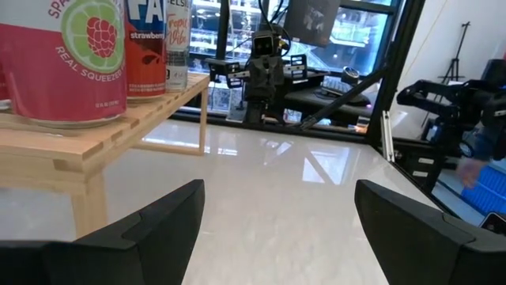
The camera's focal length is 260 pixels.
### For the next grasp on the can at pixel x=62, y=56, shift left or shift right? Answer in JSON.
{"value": "left"}

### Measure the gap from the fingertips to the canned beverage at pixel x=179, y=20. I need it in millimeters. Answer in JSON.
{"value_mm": 250}

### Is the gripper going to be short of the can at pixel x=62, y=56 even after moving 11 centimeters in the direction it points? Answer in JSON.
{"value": false}

